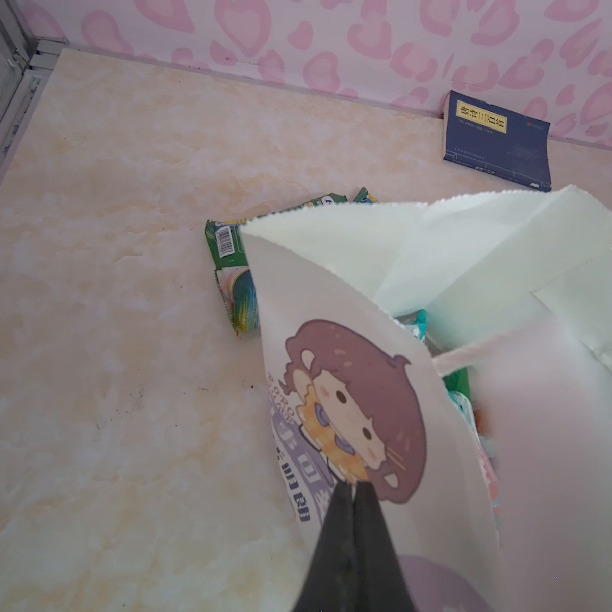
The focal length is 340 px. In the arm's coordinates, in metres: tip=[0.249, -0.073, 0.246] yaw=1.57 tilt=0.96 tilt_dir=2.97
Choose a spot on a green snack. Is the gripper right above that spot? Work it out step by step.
Green snack: at (226, 247)
Going straight down, the gripper lands at: (284, 497)
Offset right in the picture ≈ -0.079 m
Offset up in the picture ≈ 0.221 m
Picture right, in the arm's axes = (cos(yaw), sin(yaw)) = (cos(1.57), sin(1.57)) = (0.001, 1.000)
Picture up, in the arm's axes = (-sin(yaw), cos(yaw)) = (-1.000, 0.001)
Move = offset right × picture right + offset up × picture up = -0.079 × (0.001, 1.000) + 0.221 × (-1.000, 0.001) = (-0.221, -0.079) m
Goal = tip + move = (0.249, -0.073) + (-0.221, -0.079) = (0.028, -0.152) m
Distance to move = √((-0.221)² + (-0.079)²) = 0.235 m
Lined up (within 0.02 m)? 0.235 ≥ 0.02, so no
